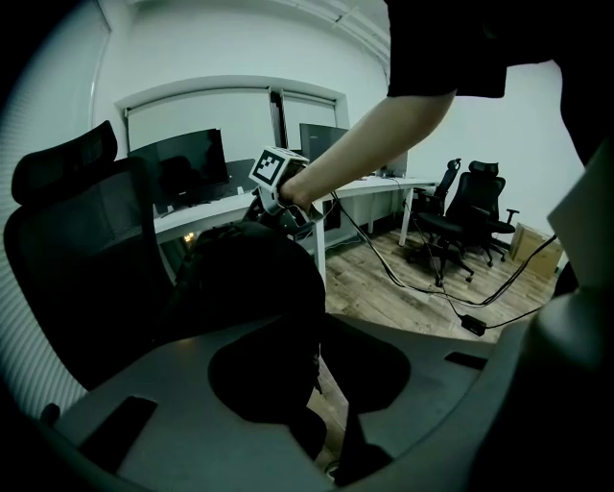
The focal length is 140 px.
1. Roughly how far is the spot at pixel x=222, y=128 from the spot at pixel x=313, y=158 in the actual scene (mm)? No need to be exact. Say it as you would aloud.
eight hundred forty-seven millimetres
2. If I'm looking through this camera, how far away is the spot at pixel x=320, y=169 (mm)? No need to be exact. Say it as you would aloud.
two hundred nine millimetres
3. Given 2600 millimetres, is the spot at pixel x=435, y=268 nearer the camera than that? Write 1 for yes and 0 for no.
1
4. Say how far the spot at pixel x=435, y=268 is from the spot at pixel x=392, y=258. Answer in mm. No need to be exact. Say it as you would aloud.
four hundred fifty millimetres
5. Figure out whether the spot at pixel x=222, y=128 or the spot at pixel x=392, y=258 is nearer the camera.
the spot at pixel x=222, y=128
